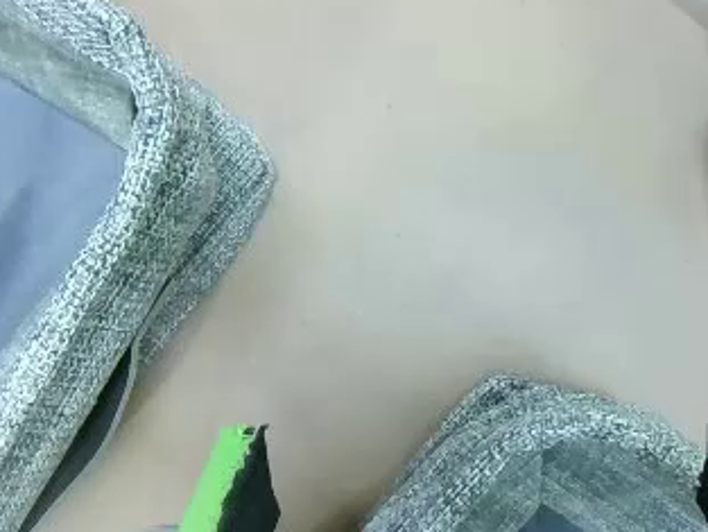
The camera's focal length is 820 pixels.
[INFO] depth of pixel [272, 338] (meters): 0.263
[INFO] pixel [494, 84] depth from viewpoint (meters): 0.270
[INFO] direct distance pixel [254, 130]–pixel [272, 338] (meters): 0.069
[INFO] estimated depth of pixel [195, 7] (meters): 0.271
[INFO] pixel [254, 130] camera depth (meters): 0.268
[INFO] pixel [114, 410] camera depth (meters): 0.228
[INFO] pixel [234, 211] depth value (meters): 0.259
